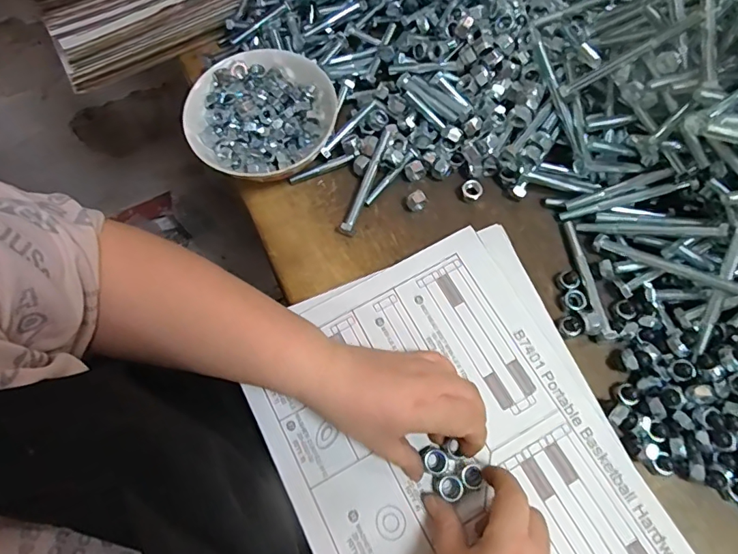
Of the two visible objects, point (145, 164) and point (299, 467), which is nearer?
point (299, 467)

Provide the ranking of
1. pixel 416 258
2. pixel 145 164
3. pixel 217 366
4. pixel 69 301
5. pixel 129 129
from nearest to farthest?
pixel 69 301 < pixel 217 366 < pixel 416 258 < pixel 129 129 < pixel 145 164

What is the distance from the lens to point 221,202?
3.592 feet

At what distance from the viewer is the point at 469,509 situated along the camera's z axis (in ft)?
1.14

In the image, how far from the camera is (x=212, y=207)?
1.10 metres

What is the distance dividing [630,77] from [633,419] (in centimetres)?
26.5

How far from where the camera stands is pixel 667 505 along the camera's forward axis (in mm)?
350

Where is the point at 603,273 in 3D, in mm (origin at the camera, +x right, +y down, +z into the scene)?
(196, -4, 407)

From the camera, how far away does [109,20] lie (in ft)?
1.42

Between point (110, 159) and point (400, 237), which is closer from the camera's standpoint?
point (400, 237)

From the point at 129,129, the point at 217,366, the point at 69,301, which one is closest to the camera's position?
the point at 69,301

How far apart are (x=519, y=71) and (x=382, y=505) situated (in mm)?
375

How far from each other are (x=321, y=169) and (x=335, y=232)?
0.07 meters

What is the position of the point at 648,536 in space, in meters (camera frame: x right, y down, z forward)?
(0.189, 0.174, 0.341)

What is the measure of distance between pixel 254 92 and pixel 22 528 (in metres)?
0.37

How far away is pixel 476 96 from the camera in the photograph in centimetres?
43.1

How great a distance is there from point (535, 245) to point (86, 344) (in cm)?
35.0

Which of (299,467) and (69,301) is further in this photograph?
(299,467)

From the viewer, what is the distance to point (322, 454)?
1.175ft

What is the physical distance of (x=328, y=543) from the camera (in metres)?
0.34

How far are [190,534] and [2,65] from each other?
794 millimetres

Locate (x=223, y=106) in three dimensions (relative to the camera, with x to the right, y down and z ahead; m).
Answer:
(-0.132, -0.155, 0.419)

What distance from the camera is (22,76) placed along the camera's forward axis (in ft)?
2.27
